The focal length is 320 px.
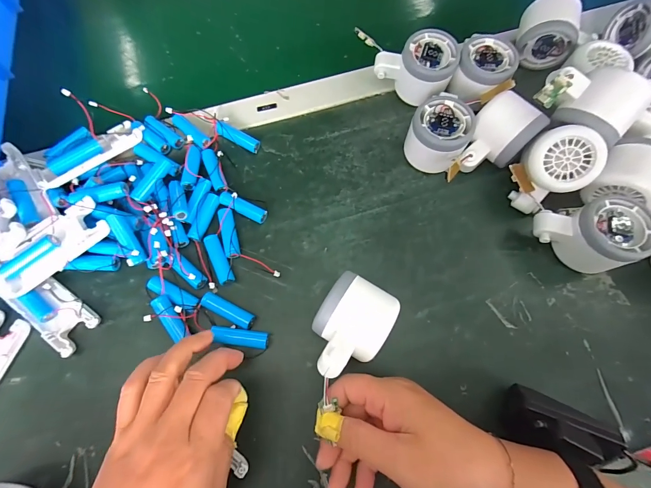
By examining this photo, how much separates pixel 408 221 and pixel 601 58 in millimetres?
258

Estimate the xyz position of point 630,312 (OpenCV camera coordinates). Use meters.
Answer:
(0.280, 0.063, 0.292)

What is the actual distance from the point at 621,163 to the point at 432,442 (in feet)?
0.973

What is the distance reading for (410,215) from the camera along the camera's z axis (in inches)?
12.94

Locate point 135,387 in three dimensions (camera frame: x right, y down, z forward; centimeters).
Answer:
(-12.9, 9.7, 21.6)

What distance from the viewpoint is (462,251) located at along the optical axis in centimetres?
31.5

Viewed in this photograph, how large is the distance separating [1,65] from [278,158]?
12.26 inches

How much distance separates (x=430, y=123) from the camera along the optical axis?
309 millimetres

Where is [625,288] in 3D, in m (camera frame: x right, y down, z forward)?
(0.281, 0.041, 0.297)

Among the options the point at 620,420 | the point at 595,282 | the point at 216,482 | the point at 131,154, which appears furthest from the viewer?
the point at 131,154

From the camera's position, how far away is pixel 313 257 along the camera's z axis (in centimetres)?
31.6

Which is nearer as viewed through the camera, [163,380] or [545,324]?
[163,380]

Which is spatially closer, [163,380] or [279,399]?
[163,380]

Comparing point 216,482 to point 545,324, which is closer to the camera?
point 216,482

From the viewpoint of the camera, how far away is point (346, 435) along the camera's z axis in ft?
0.715

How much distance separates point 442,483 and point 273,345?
6.46 inches

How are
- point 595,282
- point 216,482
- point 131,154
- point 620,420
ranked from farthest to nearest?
point 131,154 > point 595,282 > point 620,420 > point 216,482

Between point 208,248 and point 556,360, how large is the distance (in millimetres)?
332

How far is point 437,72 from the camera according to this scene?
1.074ft

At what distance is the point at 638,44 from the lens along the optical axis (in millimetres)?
349

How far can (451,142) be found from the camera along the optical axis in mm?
301

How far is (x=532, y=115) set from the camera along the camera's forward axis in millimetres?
302

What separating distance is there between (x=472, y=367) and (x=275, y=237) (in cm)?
21.8
